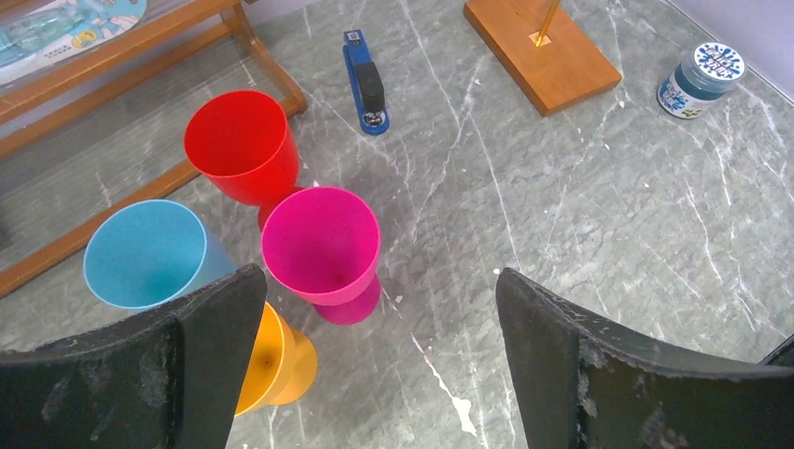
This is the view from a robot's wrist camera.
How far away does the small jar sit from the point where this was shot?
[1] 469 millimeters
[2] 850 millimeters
1
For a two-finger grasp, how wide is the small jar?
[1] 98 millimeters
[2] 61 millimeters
2
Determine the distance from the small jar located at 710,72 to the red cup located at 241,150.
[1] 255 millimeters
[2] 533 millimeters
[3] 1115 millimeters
2
